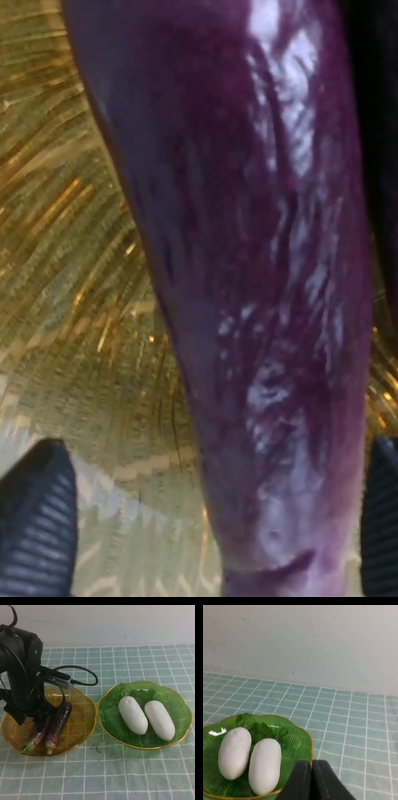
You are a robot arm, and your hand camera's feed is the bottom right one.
(1) How far from the camera would you say the surface at (204, 629) is? Reply in plain English.
Solution: The surface at (204, 629) sits about 89.2 cm away.
(2) Guess how far the surface at (322, 644) is from the lens. Reply in plain English.
Solution: Approximately 82.1 cm.
(3) What depth does the camera see the surface at (315, 698) at? Reply in plain English.
Solution: Approximately 82.1 cm.
(4) If I'm looking through this camera, how far away is the surface at (255, 688)? Reply in plain English.
Solution: I'd estimate 86.8 cm.
(5) If I'm looking through this camera, how far away is the surface at (263, 632)? Reply in plain English.
Solution: The camera is 85.0 cm from the surface at (263, 632).
